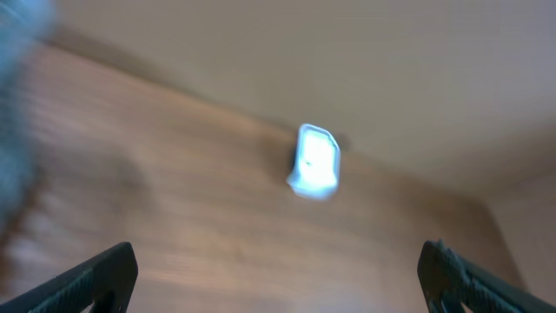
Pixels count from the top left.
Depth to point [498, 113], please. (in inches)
I'd estimate 25.7 inches.
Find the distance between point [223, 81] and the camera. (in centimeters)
60.5 centimeters from the camera.
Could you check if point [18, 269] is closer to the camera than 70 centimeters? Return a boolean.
True
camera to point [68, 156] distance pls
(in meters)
Depth: 0.446 meters.
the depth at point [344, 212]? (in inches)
Close to 25.7 inches.
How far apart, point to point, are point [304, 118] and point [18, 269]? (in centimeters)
Straight line: 56.5 centimeters.
